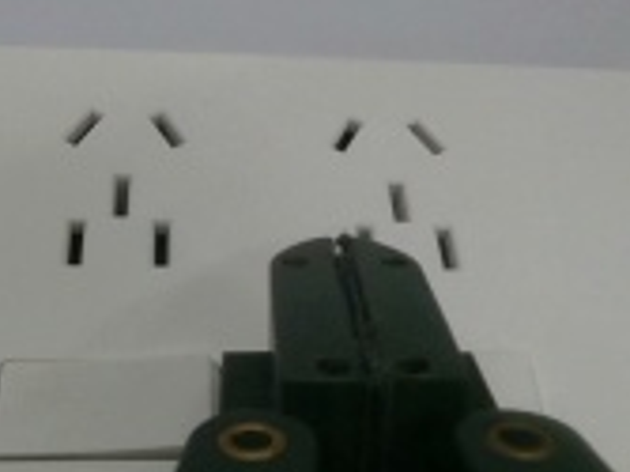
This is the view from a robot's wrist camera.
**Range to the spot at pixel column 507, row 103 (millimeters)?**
152 millimeters

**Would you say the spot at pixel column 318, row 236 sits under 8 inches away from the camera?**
yes

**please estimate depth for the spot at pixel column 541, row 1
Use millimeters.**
212 millimeters

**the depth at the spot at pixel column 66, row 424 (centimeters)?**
10.2 centimeters

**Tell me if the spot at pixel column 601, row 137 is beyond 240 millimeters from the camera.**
no

